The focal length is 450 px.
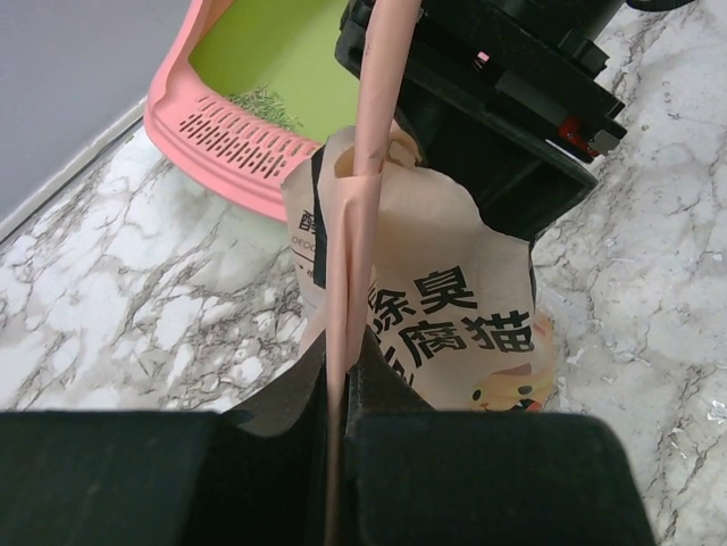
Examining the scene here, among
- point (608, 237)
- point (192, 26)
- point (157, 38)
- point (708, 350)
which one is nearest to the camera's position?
point (708, 350)

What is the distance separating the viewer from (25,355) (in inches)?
17.94

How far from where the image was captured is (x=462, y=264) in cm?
15.8

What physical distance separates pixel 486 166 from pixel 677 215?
10.76 inches

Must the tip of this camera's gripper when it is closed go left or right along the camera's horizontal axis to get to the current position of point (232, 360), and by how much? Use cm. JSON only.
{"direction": "left", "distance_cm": 11.4}

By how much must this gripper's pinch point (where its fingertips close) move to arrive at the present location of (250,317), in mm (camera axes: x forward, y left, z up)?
(258, 100, -17)

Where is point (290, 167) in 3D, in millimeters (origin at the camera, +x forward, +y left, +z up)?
(340, 59, 85)

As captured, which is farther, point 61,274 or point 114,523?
point 61,274

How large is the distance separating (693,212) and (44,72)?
64.7cm

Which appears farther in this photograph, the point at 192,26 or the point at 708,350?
the point at 192,26

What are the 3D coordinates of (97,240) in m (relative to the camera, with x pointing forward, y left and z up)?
(0.490, 0.300, 0.043)

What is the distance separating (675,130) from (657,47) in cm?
9.4

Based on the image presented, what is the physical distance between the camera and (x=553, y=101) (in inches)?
5.55

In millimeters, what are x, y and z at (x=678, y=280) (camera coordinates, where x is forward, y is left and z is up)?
(331, -234, -1)

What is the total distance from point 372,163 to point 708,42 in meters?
0.460

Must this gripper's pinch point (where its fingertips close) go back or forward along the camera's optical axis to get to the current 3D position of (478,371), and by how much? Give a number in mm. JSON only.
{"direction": "forward", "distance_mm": 46}

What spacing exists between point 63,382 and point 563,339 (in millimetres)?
462

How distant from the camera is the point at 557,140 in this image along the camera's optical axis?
154 mm

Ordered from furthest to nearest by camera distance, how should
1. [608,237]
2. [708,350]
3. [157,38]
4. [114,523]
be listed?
[157,38], [608,237], [708,350], [114,523]

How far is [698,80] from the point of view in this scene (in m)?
0.385

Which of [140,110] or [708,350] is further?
[140,110]

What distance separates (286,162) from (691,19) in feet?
1.299

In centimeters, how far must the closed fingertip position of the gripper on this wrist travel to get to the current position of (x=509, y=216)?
7.9

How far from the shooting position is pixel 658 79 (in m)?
0.395

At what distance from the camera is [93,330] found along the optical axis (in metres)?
0.446

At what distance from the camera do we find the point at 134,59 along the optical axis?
53.2 cm

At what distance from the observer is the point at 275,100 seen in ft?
1.611
